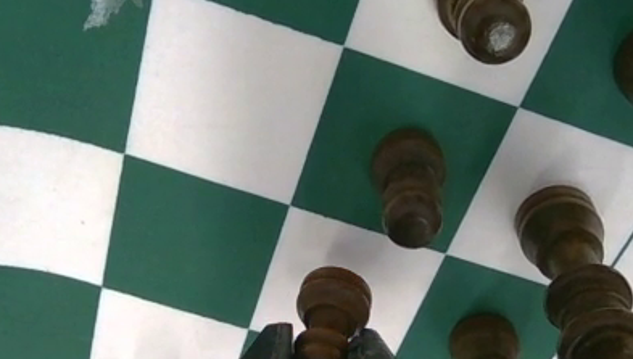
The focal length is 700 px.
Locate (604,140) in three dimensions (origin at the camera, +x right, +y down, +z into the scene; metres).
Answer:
(0.059, -0.008, 0.142)

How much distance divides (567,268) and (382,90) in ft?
0.16

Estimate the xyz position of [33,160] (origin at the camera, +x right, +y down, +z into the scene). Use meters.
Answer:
(-0.061, -0.004, 0.152)

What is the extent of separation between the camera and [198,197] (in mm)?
154

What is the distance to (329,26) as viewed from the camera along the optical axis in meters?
0.14

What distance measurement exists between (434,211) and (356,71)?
1.31 inches

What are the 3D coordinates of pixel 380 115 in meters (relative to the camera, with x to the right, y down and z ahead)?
(0.013, -0.013, 0.143)

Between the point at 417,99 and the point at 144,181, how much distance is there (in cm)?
6.1

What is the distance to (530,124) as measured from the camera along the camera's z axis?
0.466 feet

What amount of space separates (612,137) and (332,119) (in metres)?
0.06

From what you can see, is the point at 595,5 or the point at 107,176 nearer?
the point at 595,5

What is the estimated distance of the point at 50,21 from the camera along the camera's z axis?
138 millimetres

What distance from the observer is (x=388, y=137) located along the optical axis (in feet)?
0.47

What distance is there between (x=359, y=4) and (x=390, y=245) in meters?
0.05

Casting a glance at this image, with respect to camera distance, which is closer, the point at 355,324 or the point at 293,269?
the point at 355,324

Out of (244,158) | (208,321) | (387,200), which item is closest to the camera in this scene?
(387,200)

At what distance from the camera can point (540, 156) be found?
0.14m

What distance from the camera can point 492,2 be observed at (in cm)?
10.8

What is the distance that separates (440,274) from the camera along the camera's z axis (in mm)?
160

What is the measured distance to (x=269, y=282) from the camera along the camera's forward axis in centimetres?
16.4

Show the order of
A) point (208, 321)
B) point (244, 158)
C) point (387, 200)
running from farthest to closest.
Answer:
point (208, 321) > point (244, 158) > point (387, 200)

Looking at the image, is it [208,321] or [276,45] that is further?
[208,321]

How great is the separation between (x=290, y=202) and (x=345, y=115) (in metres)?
0.02
